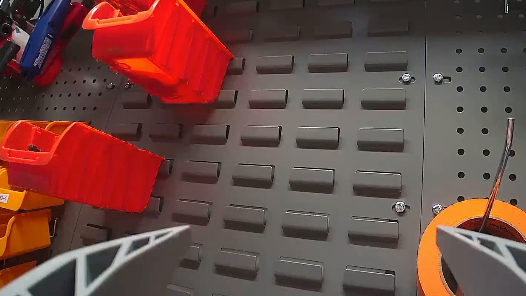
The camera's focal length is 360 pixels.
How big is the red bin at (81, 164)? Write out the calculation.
Physical size: about 17.7 cm
Edges: (1, 141), (154, 183)
Size in pixels = sqrt((154 - 1)^2 + (183 - 141)^2) = 159 px
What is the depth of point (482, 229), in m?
0.307
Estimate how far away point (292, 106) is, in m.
0.448
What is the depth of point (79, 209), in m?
0.483
